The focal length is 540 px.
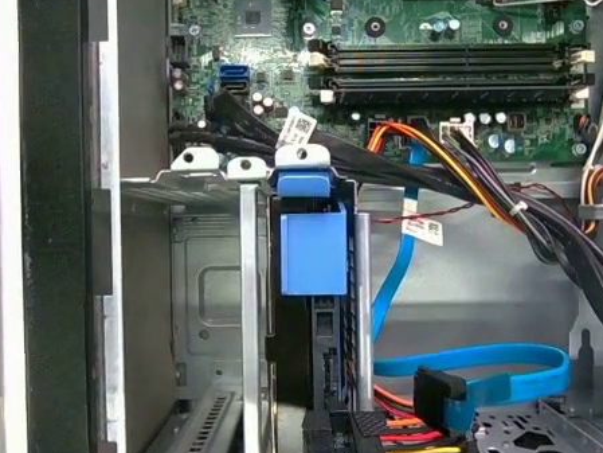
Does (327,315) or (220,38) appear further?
(220,38)

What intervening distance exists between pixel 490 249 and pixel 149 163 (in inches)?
8.24

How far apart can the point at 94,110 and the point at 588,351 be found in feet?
0.84

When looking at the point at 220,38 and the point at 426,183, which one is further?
the point at 220,38

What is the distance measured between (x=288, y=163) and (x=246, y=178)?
1.4 cm

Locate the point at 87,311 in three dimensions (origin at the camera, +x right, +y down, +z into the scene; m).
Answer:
(-0.063, 0.025, 0.157)

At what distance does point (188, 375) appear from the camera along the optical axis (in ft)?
1.06

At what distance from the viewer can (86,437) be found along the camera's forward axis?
6.11 inches

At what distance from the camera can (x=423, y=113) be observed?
30.5 centimetres

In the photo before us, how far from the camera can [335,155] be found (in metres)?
0.25

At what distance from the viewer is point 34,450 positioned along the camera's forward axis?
0.508 ft

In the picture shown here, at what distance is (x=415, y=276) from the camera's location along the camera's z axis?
13.03 inches

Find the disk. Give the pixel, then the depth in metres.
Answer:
(314, 265), 0.171 metres

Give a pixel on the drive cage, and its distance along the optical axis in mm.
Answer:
[211,305], 325 mm

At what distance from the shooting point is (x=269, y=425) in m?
0.18

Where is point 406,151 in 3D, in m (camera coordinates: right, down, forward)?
(0.058, -0.042, 0.295)

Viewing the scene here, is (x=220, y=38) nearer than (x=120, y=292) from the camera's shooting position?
No

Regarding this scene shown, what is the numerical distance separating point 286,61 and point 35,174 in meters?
0.19

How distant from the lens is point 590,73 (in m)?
0.29
